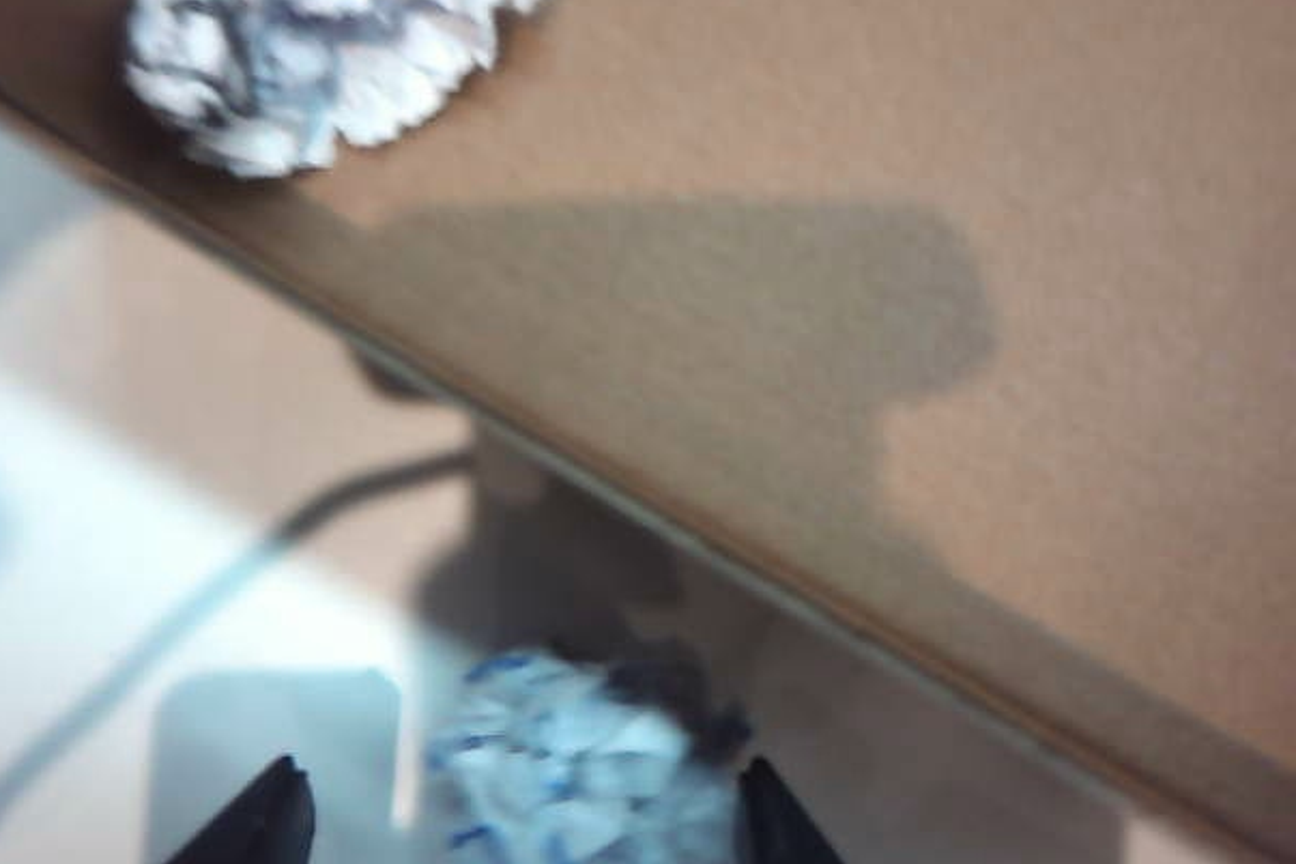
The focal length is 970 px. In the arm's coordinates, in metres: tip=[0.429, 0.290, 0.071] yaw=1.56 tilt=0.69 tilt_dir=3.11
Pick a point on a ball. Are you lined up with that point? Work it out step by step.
Ball: pixel (564, 787)
Where the gripper would land if lowered straight down: (534, 780)
Offset right in the image ≈ 0.003 m
Offset up in the image ≈ 0.000 m
Image right, in the arm's axes = (cos(yaw), sin(yaw)) = (cos(1.56), sin(1.56)) = (0.011, 1.000)
Image up, in the arm's axes = (-sin(yaw), cos(yaw)) = (-1.000, 0.011)
Move = offset right · image right + offset up · image up = 0.003 · (0.011, 1.000) + 0.000 · (-1.000, 0.011) = (0.000, 0.003) m
New position = tip + move = (0.429, 0.290) + (0.000, 0.003) = (0.429, 0.293) m
Distance to move = √(0.000² + 0.003²) = 0.003 m
Lined up (within 0.02 m)? 0.003 < 0.02, so yes
